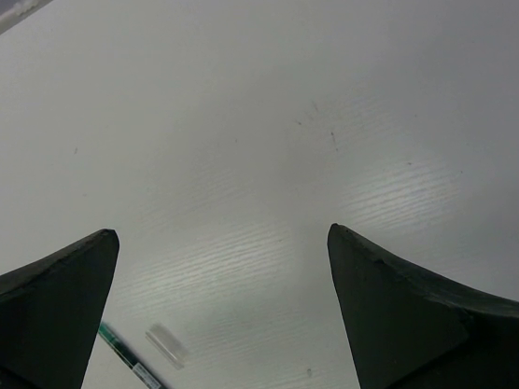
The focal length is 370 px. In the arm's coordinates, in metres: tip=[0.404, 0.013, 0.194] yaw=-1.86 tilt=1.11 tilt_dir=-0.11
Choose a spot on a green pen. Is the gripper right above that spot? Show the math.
Green pen: pixel (122, 350)
Spot straight below the gripper: (299, 249)
Gap right in the picture: about -0.168 m
Gap up in the picture: about -0.090 m
Picture right, in the arm's axes = (cos(yaw), sin(yaw)) = (cos(-1.86), sin(-1.86)) = (-0.285, -0.958)
Picture up, in the arm's axes = (-sin(yaw), cos(yaw)) = (0.958, -0.285)
Move = gap right * picture right + gap up * picture up = -0.168 * (-0.285, -0.958) + (-0.090) * (0.958, -0.285) = (-0.038, 0.187) m
Goal = tip + move = (0.404, 0.013) + (-0.038, 0.187) = (0.366, 0.200) m
Length of the move = sqrt((-0.038)^2 + 0.187^2) = 0.191 m
Lined up (within 0.02 m)? 0.191 >= 0.02, so no
